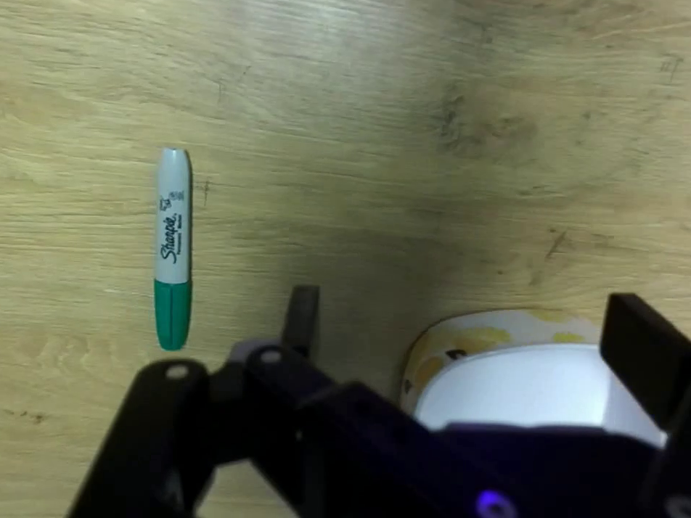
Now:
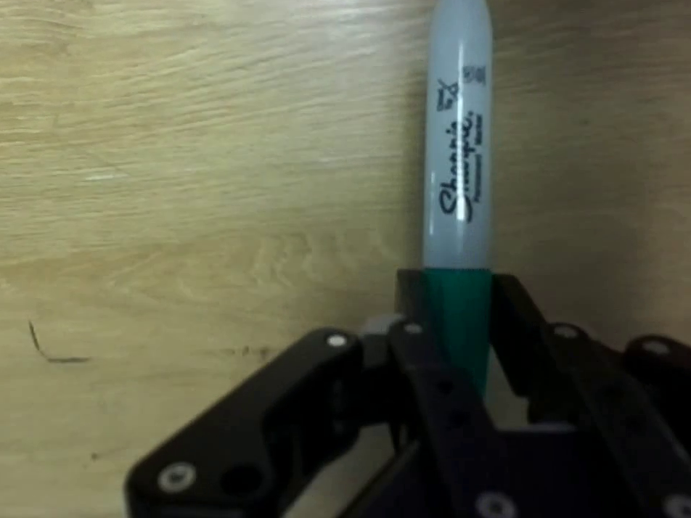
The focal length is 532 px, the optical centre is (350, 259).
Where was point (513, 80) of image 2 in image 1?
[254, 268]
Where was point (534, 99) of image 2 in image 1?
[268, 283]
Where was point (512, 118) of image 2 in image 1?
[251, 292]
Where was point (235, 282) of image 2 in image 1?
[22, 362]
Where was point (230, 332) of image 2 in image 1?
[12, 398]
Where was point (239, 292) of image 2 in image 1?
[25, 370]
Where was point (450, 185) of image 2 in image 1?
moved
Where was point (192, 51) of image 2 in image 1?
[12, 196]
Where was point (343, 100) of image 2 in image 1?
[128, 254]
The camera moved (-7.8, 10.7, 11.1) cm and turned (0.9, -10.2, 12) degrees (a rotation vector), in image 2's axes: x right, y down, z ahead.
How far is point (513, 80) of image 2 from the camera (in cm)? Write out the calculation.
In image 1: (254, 268)
Lens distortion: small
Without the rotation = (254, 268) rotated by (-0.9, 10.2, -12) degrees = (354, 286)
Disparity in y = 286 - 80 = 206 px
Pixels from centre = 286 - 259 = 27 px
Depth = (focal length × move down - pixels from centre × move ahead) / disparity = (532 × 10.7 - 27 × 11.1) / 206 = (5692.4 - 299.7) / 206 = 5392.7 / 206 = 26.2 cm
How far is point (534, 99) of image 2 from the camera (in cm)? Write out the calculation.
In image 1: (268, 283)
Lens distortion: small
Without the rotation = (268, 283) rotated by (-0.9, 10.2, -12) degrees = (370, 298)
Disparity in y = 298 - 99 = 199 px
Pixels from centre = 298 - 259 = 39 px
Depth = (focal length × move down - pixels from centre × move ahead) / disparity = (532 × 10.7 - 39 × 11.1) / 199 = (5692.4 - 432.9) / 199 = 5259.5 / 199 = 26.4 cm
